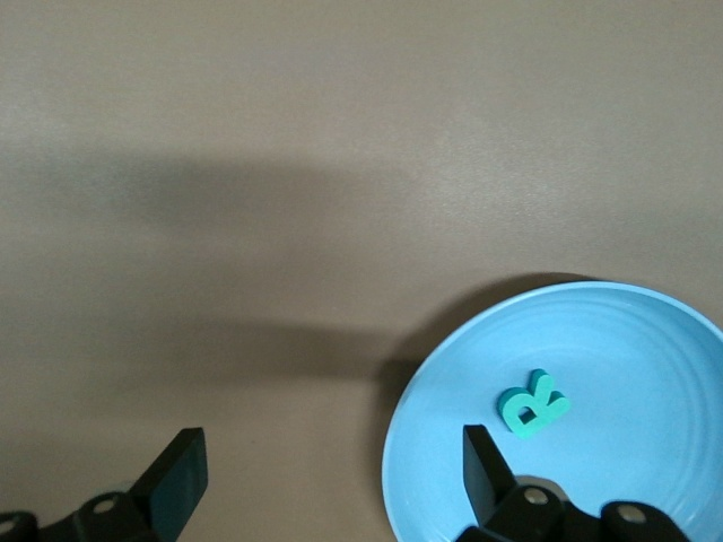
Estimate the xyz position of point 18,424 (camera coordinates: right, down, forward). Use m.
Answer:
(-0.189, 0.083, 0.237)

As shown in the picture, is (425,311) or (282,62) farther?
(425,311)

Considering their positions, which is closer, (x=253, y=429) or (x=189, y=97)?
(x=189, y=97)

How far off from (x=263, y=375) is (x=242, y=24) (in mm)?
176

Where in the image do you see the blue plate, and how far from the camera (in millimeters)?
(668, 338), 227 millimeters

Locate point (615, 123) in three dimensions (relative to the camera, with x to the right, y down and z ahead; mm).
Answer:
(126, -75, 217)

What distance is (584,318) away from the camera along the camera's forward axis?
22.7 centimetres

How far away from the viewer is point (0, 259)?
0.220 meters

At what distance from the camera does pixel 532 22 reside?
0.680 feet

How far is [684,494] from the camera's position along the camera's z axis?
0.243m

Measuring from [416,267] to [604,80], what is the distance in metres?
0.130

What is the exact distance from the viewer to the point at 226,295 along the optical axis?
22.8 cm

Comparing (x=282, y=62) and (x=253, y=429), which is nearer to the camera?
(x=282, y=62)

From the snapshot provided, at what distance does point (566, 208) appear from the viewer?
8.80 inches

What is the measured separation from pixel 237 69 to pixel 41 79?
0.093m

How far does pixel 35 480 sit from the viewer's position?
0.243 m

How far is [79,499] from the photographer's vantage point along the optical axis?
0.809ft

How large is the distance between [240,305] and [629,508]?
0.607 feet
